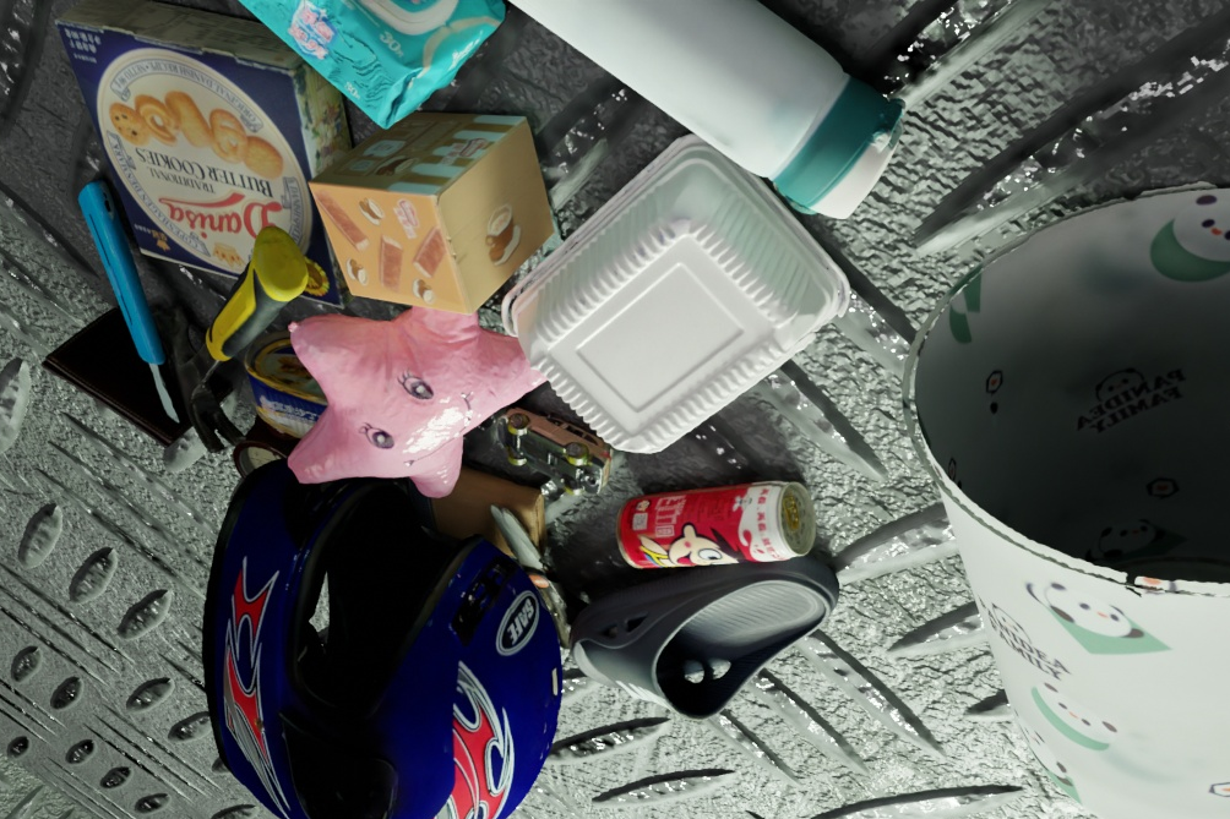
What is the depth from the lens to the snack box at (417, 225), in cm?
65.1
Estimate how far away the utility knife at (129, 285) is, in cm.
87.9
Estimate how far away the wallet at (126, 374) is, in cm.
93.3
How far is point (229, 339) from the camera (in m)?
0.772
